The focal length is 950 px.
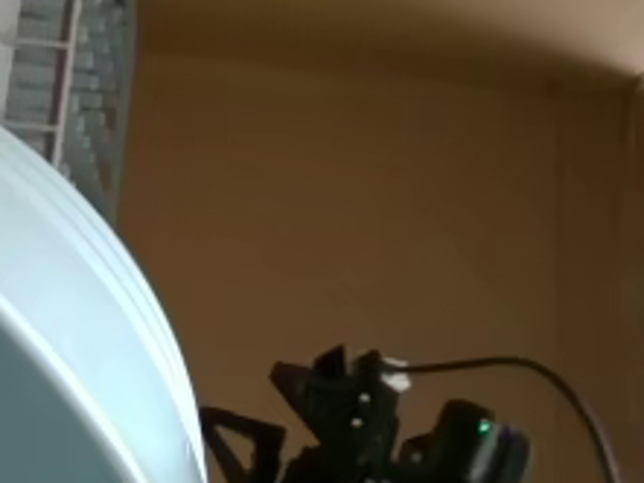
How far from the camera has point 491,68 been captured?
46.28 inches

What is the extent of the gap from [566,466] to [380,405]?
61.3 centimetres

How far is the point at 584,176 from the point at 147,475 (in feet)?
3.937

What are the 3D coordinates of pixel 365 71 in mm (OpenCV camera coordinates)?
(51, -214, 1193)

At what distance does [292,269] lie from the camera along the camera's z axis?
1.164m

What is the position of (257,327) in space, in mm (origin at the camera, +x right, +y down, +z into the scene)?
(-81, 103, 1151)

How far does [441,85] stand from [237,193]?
29.2 centimetres

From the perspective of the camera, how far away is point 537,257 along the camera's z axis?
3.948 feet

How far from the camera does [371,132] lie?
1.192m

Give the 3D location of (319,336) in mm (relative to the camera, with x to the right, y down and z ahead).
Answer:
(-7, 113, 1156)

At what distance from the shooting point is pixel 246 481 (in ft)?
2.278

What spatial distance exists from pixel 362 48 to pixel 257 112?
154 mm

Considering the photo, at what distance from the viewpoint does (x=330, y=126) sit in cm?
118.6

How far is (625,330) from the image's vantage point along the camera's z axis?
1.208m

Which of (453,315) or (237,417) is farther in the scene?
(453,315)

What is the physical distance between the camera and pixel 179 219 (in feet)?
3.772

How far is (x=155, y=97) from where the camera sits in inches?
45.62

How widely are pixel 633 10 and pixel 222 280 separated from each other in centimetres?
54.4

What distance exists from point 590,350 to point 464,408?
1.731 ft
